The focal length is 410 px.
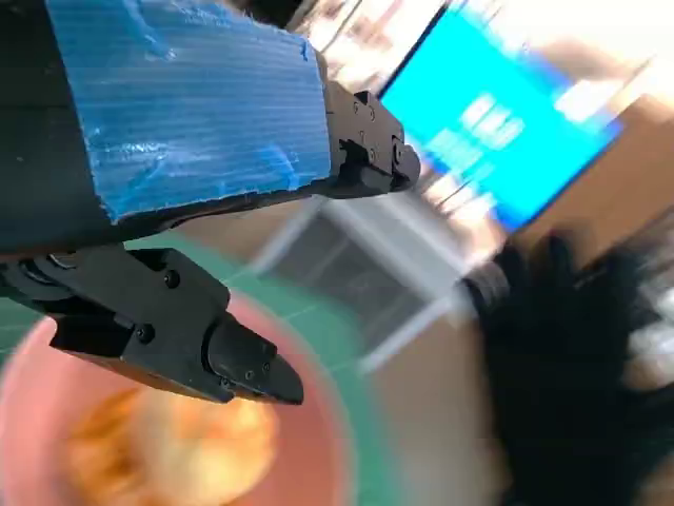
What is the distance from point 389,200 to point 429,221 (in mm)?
164

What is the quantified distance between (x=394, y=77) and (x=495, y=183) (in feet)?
1.417

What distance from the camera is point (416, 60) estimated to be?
1.124 metres

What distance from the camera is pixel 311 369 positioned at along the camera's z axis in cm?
32.9

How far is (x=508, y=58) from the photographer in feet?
3.593

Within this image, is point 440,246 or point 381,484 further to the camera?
point 440,246

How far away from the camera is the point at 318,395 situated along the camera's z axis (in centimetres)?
31.6

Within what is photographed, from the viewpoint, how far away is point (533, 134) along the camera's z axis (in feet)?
3.829

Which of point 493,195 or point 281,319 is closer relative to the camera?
point 281,319

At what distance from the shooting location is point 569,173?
1200mm

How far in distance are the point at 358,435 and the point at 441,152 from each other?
0.956 meters

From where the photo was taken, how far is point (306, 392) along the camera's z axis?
319mm

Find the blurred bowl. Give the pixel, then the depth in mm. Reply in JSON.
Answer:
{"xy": [317, 422], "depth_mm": 307}

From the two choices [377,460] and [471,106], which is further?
[471,106]

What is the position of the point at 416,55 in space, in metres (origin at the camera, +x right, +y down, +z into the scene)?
(0.220, -0.545, 1.118)

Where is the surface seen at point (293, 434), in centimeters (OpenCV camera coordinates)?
(-3.2, 13.4, 30.8)

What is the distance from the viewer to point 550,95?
112.1cm

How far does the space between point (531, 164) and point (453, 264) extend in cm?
38.0
